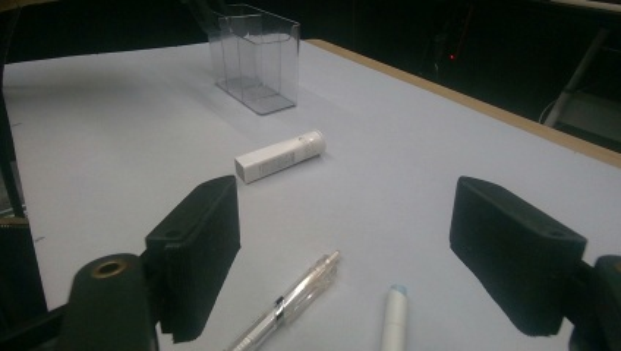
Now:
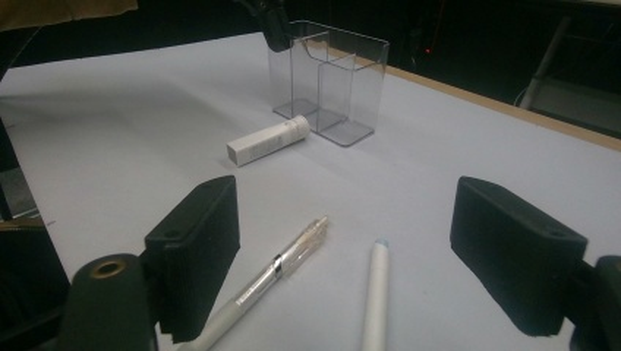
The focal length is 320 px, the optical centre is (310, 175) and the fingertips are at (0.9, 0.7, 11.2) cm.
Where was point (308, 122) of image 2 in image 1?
[322, 136]
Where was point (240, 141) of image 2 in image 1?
[250, 156]
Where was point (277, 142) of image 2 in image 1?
[290, 158]
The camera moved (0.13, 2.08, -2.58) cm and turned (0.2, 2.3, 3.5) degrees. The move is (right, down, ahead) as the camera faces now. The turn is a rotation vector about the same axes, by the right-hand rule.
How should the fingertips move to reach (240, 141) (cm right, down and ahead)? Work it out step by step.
In image 1: (250, 156)
Lens distortion: small
With the camera's turn undone = (250, 156) rotated by (-0.2, -2.3, -3.5) degrees = (236, 161)
Disparity in y = 161 - 141 = 20 px
Pixels from centre = 161 - 175 = -14 px
Depth = (focal length * move down - pixels from centre * move ahead) / disparity = (320 * 2.08 - (-14) * (-2.58)) / 20 = (665.6 - 36.12) / 20 = 629.48 / 20 = 31.5 cm
Right of the camera = (x - centre x) * depth / focal length = (240 - 310) * 31.5 / 320 = -6.9 cm
Down from the camera = (y - centre y) * depth / focal length = (141 - 175) * 31.5 / 320 = -3.3 cm
From the fingertips = (right, down, depth) - fingertips = (-6.9, -3.3, 31.5) - (0.9, 0.7, 11.2) = (-7.8, -4.0, 20.3) cm
Between the fingers? no
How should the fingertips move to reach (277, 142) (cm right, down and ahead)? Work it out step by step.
In image 1: (290, 158)
Lens distortion: small
With the camera's turn undone = (290, 158) rotated by (-0.2, -2.3, -3.5) degrees = (276, 161)
Disparity in y = 161 - 142 = 19 px
Pixels from centre = 161 - 175 = -14 px
Depth = (focal length * move down - pixels from centre * move ahead) / disparity = (320 * 2.08 - (-14) * (-2.58)) / 19 = (665.6 - 36.12) / 19 = 629.48 / 19 = 33.1 cm
Right of the camera = (x - centre x) * depth / focal length = (277 - 310) * 33.1 / 320 = -3.4 cm
Down from the camera = (y - centre y) * depth / focal length = (142 - 175) * 33.1 / 320 = -3.4 cm
From the fingertips = (right, down, depth) - fingertips = (-3.4, -3.4, 33.1) - (0.9, 0.7, 11.2) = (-4.3, -4.1, 21.9) cm
Between the fingers? no
